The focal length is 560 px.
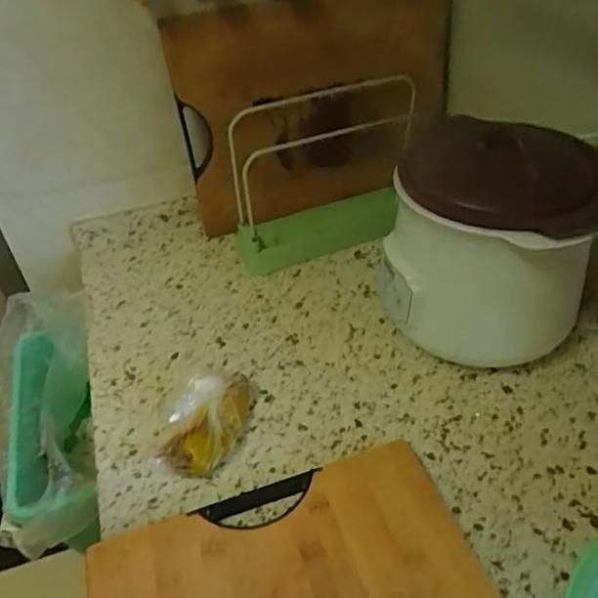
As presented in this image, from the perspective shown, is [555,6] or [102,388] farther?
[555,6]

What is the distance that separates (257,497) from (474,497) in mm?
193

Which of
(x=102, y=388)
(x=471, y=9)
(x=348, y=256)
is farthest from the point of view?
(x=471, y=9)

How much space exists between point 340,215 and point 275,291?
15.9 centimetres

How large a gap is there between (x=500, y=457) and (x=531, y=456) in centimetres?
2.8

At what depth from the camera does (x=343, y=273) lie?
30.00 inches

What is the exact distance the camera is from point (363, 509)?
468 mm

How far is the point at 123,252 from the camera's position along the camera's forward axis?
0.82 m

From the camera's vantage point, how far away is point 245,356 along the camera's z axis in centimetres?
64.9

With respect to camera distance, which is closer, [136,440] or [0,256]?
[136,440]

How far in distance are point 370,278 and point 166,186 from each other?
1.103 feet

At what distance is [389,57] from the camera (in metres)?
0.80

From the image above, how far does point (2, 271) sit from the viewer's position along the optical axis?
80.8 cm

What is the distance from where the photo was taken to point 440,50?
1.02 m

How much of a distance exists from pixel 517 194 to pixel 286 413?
1.028ft

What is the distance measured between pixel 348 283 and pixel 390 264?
160 millimetres

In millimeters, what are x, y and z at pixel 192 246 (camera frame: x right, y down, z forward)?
(-158, -77, 824)

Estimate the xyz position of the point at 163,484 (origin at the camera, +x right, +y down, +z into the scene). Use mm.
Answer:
(-128, 175, 528)

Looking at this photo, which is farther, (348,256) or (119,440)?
(348,256)

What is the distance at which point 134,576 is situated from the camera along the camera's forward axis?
439mm

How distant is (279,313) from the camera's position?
0.70 metres

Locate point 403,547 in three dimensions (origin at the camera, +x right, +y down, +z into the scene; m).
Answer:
(0.082, 0.196, 0.441)

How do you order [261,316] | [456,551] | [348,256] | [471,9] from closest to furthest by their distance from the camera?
[456,551] < [261,316] < [348,256] < [471,9]
